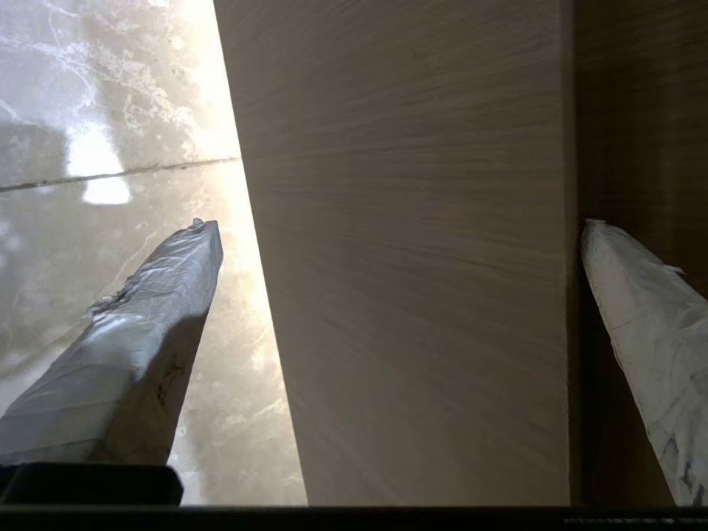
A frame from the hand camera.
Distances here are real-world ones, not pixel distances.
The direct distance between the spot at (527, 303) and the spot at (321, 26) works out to 13.8 cm.
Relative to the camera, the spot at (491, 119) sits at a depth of 12.4 cm.
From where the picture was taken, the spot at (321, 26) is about 19.2 cm away.
